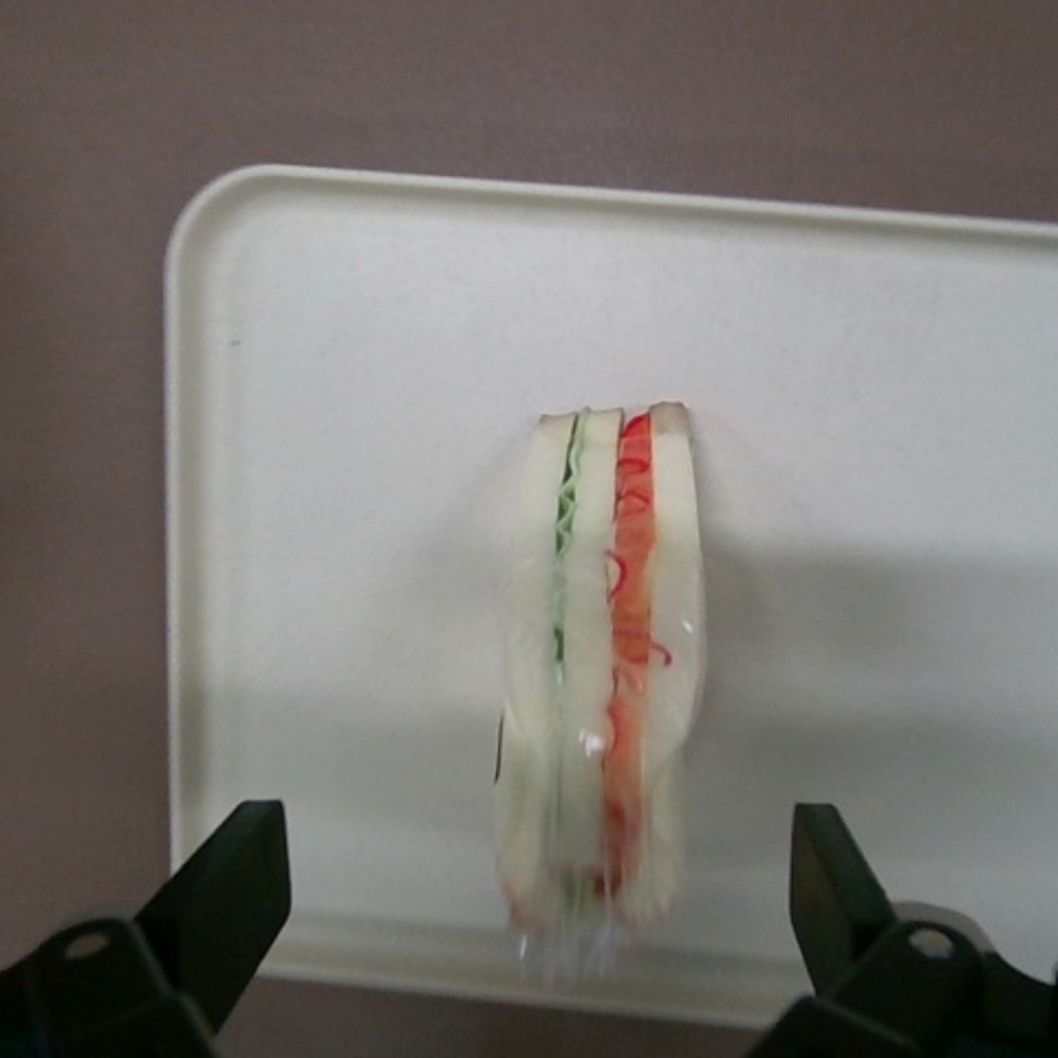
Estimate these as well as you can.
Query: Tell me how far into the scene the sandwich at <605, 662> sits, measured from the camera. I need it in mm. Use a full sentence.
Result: Looking through the camera, the sandwich at <605, 662> is about 205 millimeters away.
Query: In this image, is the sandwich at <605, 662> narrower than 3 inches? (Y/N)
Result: Y
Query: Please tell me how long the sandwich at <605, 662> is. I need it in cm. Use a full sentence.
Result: The span of the sandwich at <605, 662> along its longest direction is 14.0 centimeters.
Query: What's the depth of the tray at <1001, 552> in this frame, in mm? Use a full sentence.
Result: From the lens, the tray at <1001, 552> is about 264 millimeters away.
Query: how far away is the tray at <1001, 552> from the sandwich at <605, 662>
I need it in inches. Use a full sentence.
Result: In the real scene, the sandwich at <605, 662> and the tray at <1001, 552> are separated by 5.5 inches, point to point.
